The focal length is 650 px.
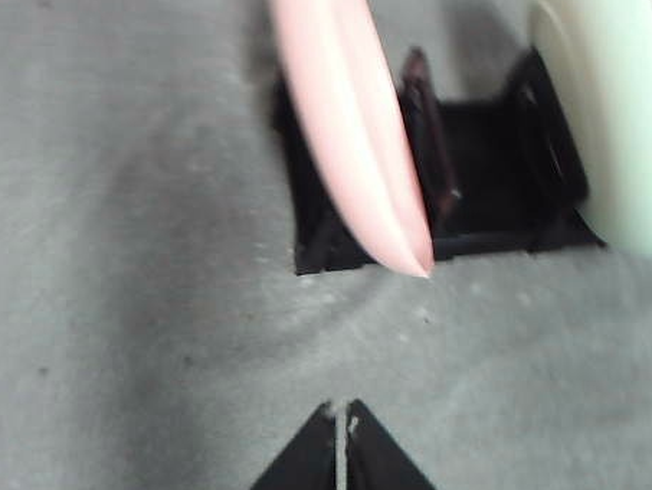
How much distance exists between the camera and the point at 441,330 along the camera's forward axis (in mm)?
399

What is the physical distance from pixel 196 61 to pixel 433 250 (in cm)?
20.3

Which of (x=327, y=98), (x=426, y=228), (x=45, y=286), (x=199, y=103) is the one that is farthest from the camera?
(x=199, y=103)

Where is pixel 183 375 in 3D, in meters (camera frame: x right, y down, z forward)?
(-0.077, 0.071, 0.355)

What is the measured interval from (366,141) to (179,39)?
0.24 m

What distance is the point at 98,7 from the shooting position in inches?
17.63

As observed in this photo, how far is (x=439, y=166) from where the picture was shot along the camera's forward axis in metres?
0.37

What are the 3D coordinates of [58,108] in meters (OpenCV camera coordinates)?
(-0.163, -0.083, 0.409)

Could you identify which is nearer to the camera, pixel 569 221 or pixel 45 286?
pixel 45 286

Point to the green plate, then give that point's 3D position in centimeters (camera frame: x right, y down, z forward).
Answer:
(612, 92), at (13.2, -7.0, 30.2)

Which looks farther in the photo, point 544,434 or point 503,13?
point 503,13

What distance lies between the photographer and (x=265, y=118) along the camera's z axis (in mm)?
438

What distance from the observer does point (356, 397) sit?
37.0cm

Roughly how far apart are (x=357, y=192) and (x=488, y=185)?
7.95 inches

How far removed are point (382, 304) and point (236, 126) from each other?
0.15 m

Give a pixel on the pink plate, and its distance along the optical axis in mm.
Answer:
(346, 92), 261 mm

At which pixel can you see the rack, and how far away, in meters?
(504, 201), 0.442 meters

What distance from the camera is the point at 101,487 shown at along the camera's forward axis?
323mm

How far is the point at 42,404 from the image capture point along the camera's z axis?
0.33 meters

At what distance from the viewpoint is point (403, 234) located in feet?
0.93
